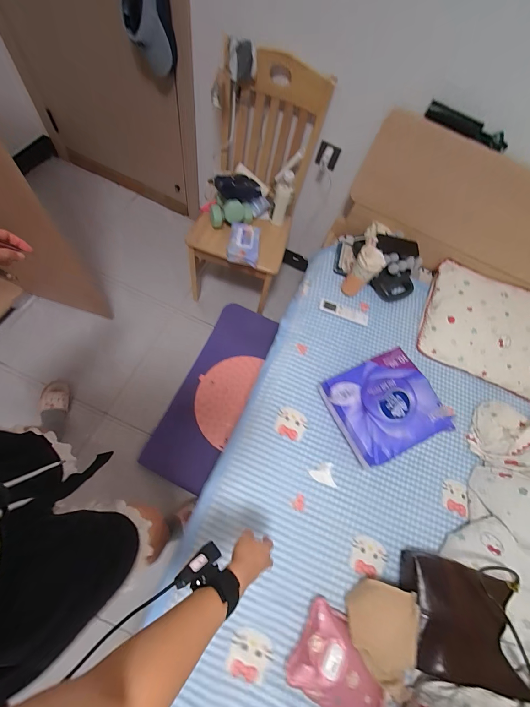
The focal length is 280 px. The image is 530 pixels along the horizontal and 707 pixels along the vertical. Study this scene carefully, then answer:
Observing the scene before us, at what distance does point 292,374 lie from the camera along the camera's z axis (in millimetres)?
930

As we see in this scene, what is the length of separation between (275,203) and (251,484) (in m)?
1.04

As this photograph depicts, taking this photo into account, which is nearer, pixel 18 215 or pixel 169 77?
pixel 18 215

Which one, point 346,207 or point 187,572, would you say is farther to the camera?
point 346,207

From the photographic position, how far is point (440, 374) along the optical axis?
3.376 ft

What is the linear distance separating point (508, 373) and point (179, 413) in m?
1.29

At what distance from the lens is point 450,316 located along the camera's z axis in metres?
1.04

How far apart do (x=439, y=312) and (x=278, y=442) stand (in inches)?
30.20

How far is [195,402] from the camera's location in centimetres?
128.0

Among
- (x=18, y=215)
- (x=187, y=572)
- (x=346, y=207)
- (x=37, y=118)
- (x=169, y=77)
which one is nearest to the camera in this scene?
(x=187, y=572)

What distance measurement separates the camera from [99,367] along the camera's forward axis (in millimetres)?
1344

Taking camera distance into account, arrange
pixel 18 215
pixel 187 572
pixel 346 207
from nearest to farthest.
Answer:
pixel 187 572 < pixel 18 215 < pixel 346 207

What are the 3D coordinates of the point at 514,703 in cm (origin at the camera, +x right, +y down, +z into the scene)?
(52.0, 72.9, 59.1)

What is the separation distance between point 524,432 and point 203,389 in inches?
45.13

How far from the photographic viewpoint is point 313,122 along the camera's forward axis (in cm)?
97.7

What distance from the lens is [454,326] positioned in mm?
1031

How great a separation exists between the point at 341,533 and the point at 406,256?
3.051ft

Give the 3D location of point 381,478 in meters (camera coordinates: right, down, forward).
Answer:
(0.353, 0.378, 0.857)

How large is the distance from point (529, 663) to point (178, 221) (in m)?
2.03

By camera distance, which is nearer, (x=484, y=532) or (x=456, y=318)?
(x=484, y=532)

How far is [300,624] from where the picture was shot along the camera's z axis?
2.252 ft

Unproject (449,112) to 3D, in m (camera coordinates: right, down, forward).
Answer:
(0.528, -0.687, 0.810)

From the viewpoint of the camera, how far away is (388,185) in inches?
41.20
